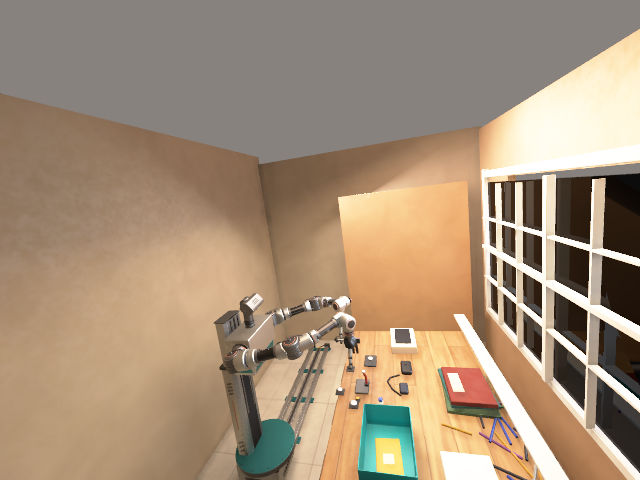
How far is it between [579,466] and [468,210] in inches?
78.80

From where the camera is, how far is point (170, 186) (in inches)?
79.61

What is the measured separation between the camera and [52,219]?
129.1cm

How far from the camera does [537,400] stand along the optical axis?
79.87 inches

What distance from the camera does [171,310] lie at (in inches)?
76.00

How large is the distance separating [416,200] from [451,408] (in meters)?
1.92

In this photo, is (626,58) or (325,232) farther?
(325,232)

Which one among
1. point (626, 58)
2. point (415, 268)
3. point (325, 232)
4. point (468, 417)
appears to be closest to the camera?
point (626, 58)

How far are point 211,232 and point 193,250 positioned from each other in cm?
29.4

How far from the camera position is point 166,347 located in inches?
73.28

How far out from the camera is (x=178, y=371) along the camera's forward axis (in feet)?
6.38

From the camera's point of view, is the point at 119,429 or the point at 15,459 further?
the point at 119,429

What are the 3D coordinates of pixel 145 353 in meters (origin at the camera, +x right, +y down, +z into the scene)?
(-1.120, 0.729, 1.703)

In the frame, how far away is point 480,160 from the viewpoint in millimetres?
2756

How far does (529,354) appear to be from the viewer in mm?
1721

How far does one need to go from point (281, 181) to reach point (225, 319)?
2.10 metres

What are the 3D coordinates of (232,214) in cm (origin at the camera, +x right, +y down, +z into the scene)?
(-92.5, -26.9, 280.3)

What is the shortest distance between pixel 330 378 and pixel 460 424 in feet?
5.77

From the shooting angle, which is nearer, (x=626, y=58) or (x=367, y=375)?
(x=626, y=58)

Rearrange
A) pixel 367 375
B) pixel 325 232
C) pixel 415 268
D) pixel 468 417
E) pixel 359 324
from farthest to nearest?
pixel 325 232
pixel 359 324
pixel 415 268
pixel 367 375
pixel 468 417

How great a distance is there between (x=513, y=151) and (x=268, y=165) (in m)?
2.59

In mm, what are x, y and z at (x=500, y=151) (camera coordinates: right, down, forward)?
(1549, -760, 2277)

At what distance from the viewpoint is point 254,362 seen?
1.49 m
